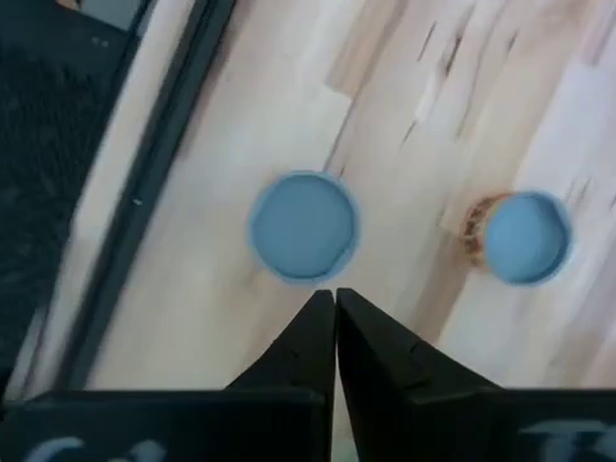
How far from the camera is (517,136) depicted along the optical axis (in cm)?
30.7

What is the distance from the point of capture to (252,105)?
281mm

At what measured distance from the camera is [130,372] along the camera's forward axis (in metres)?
0.290

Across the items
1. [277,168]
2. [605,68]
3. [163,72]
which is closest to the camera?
[163,72]

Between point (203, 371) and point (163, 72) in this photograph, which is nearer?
point (163, 72)

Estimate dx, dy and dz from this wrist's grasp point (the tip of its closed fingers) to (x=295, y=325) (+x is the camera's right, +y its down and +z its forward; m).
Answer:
(-0.009, -0.002, -0.027)

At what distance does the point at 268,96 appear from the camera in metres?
0.282

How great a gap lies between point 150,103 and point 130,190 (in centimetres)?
5.6

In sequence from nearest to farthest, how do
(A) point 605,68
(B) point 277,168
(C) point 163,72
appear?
(C) point 163,72, (B) point 277,168, (A) point 605,68

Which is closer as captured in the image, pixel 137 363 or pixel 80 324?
pixel 80 324

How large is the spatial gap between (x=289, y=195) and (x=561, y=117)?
0.718ft

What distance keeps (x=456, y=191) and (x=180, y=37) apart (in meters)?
0.214

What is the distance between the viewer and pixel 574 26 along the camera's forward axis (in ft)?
0.994

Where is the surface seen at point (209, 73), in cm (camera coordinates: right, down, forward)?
(-6.5, -10.5, 27.5)

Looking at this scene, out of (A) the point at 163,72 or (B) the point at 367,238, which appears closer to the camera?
(A) the point at 163,72

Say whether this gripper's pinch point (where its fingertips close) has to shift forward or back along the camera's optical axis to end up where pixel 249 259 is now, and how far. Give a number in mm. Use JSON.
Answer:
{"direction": "forward", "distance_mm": 182}

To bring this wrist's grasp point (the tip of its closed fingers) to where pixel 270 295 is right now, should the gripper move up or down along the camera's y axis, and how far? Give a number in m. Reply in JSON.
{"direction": "down", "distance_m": 0.026}

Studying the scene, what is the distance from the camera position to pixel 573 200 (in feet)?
1.041

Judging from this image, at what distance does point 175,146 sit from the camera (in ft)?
0.897

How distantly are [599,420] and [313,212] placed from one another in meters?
0.207

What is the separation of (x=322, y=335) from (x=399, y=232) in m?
0.236

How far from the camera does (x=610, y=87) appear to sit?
0.311 m

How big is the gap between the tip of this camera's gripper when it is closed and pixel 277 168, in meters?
0.191

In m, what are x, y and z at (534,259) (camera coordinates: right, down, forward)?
(0.155, 0.020, 0.287)

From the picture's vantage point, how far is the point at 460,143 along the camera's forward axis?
302 mm

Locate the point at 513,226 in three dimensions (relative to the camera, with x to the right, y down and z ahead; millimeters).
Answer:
(139, -3, 284)

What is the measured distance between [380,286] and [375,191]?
0.227ft
